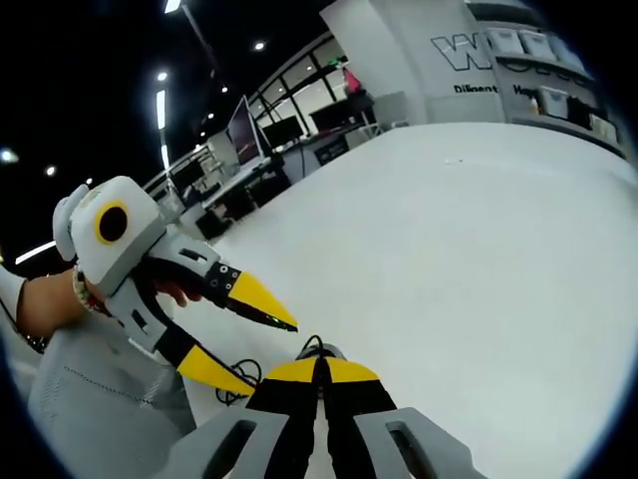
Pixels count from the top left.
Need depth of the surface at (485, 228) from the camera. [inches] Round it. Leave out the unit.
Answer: 7
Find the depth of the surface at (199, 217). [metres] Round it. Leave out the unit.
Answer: 3.24
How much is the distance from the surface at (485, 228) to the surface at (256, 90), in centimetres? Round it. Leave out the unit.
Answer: 487
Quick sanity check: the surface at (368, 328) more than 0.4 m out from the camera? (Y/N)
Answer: N
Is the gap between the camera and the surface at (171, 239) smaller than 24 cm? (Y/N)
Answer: Y
